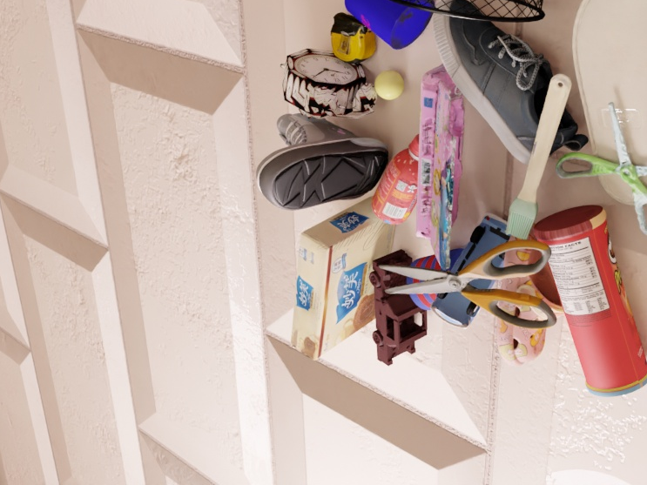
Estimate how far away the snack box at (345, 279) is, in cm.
117.8
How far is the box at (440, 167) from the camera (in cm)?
100.1
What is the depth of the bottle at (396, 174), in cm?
110.0
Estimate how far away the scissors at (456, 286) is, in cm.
95.7
